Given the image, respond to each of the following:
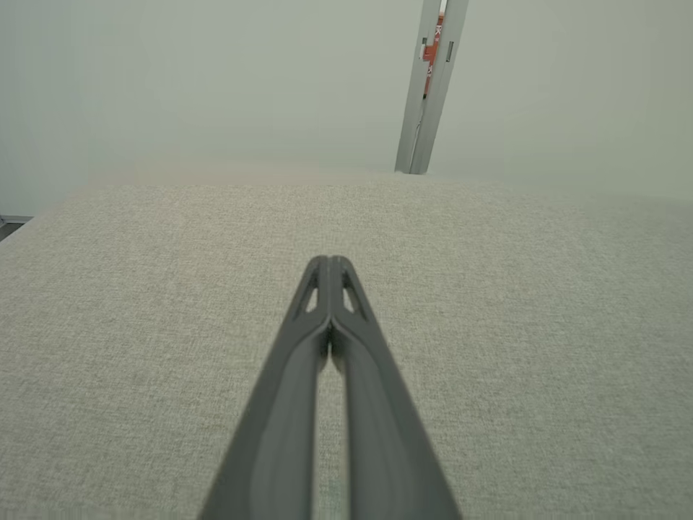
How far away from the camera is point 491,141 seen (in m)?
0.753

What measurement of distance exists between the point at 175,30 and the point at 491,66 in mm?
590

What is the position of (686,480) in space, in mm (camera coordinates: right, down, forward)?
(171, 111, 180)

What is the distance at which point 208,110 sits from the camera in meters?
0.683

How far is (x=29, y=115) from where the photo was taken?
658mm

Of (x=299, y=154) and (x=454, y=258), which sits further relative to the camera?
(x=299, y=154)

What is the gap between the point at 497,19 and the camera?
2.027 ft

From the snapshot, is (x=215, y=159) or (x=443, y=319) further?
(x=215, y=159)

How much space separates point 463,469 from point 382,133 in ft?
2.198

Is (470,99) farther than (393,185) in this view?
Yes

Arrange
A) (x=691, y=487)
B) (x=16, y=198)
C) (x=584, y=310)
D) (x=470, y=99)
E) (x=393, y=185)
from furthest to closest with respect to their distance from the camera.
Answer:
(x=16, y=198) > (x=470, y=99) > (x=393, y=185) > (x=584, y=310) > (x=691, y=487)

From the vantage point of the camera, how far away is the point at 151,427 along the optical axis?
17.1 cm

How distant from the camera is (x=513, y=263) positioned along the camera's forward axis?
0.980 ft

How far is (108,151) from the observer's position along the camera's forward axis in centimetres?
71.6

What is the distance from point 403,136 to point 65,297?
66.8cm

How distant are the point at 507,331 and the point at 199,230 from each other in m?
0.254

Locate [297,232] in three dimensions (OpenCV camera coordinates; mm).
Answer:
(-42, -24, 306)

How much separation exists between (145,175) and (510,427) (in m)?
0.429

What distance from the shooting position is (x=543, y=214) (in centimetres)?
38.1

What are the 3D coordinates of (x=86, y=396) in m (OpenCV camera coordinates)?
(-0.140, 0.074, 0.178)

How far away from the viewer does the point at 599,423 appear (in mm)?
197

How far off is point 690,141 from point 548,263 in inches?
30.83

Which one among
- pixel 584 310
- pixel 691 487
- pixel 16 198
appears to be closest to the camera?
pixel 691 487
